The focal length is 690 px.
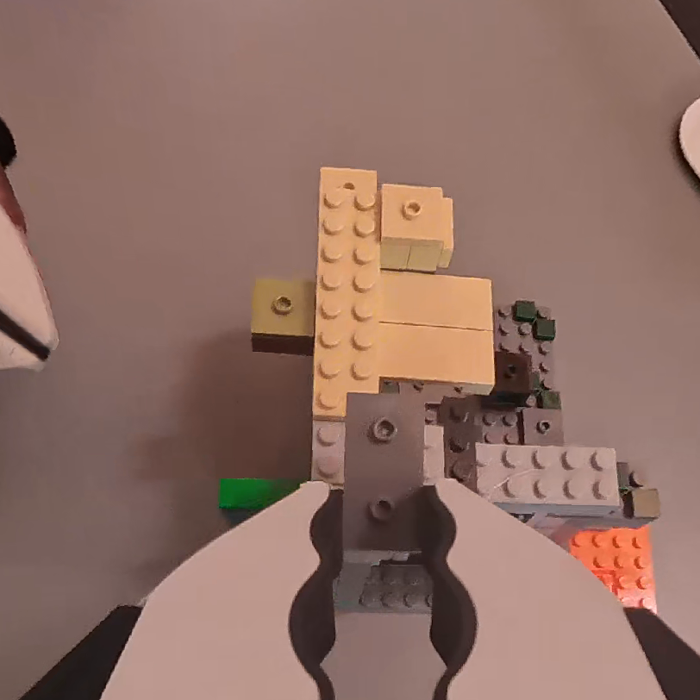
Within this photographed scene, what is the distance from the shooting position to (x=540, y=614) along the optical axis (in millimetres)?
86

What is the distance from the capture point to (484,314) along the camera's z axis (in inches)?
7.75

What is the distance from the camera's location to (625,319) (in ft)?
0.996

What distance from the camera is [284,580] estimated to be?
9.5 cm

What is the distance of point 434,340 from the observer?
0.192 meters

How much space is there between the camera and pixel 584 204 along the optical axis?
332 millimetres

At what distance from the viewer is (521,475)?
6.92 inches

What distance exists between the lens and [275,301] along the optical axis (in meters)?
0.188

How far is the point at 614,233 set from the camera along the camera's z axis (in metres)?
0.325
